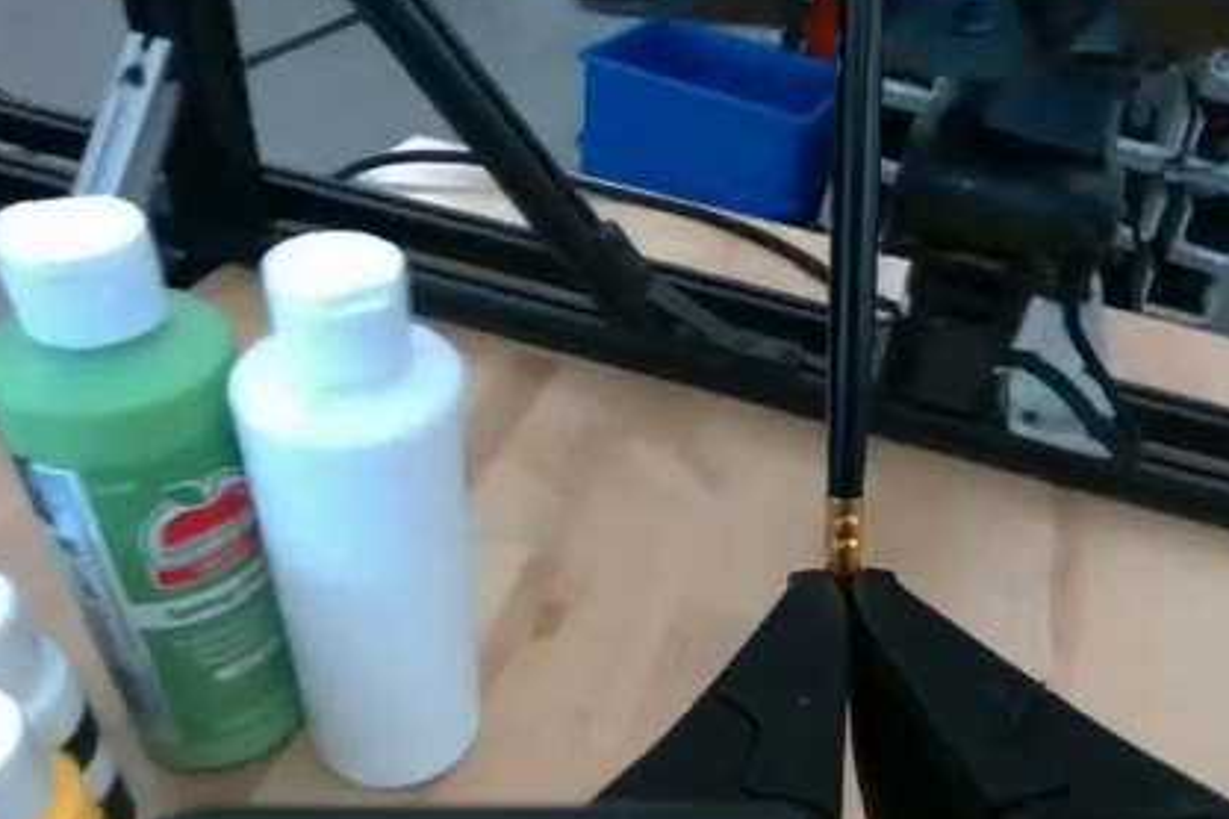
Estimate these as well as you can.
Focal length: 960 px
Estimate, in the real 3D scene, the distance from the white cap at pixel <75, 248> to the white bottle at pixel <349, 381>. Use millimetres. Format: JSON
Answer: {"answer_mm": 57}
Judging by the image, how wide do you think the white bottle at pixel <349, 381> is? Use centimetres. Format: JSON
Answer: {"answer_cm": 4.6}
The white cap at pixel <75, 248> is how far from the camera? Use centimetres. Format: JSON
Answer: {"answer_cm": 18.6}
